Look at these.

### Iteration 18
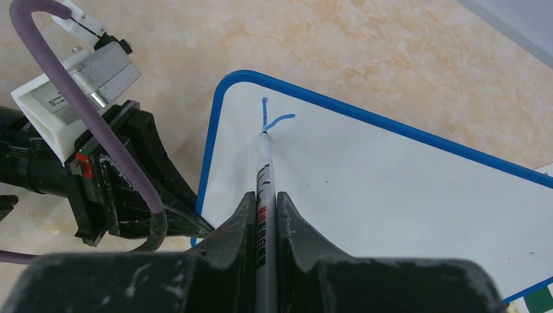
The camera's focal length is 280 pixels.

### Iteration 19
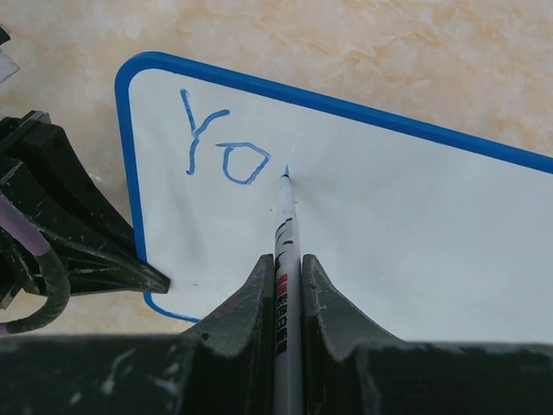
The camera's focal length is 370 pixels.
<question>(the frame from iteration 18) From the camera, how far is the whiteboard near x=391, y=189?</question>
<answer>20.1 cm</answer>

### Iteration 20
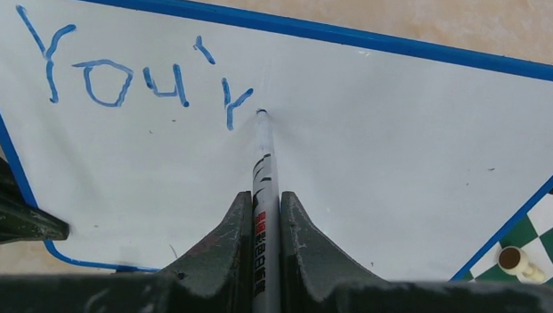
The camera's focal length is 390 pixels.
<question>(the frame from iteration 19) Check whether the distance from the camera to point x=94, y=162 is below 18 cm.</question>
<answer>No</answer>
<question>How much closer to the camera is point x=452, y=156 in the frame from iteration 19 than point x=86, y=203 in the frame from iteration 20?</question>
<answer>7.7 cm</answer>

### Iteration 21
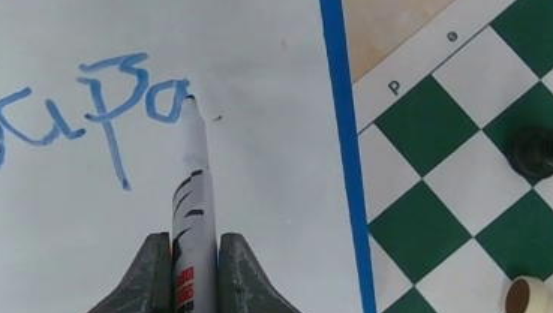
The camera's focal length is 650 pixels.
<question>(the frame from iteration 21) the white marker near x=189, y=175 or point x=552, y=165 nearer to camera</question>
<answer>The white marker near x=189, y=175</answer>
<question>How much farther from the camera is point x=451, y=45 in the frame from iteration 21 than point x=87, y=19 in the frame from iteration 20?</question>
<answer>18.4 cm</answer>

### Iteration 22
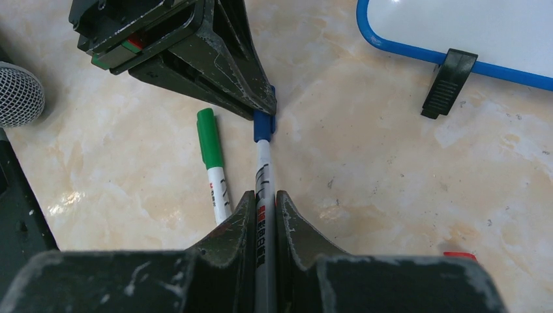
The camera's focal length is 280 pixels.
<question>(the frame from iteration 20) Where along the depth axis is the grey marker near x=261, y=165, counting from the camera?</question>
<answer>15.1 cm</answer>
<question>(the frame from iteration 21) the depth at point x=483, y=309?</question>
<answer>32.1 cm</answer>
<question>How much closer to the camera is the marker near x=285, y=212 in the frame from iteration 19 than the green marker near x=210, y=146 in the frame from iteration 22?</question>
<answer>2.5 cm</answer>
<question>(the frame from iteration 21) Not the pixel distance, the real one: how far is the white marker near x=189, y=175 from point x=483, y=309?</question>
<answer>21.9 cm</answer>
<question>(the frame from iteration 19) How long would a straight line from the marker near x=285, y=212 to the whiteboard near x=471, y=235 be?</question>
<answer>10.0 cm</answer>
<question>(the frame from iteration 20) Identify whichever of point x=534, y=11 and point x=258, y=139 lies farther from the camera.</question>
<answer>Point x=534, y=11</answer>
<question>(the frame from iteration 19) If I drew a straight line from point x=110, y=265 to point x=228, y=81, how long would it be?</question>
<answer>15.2 cm</answer>
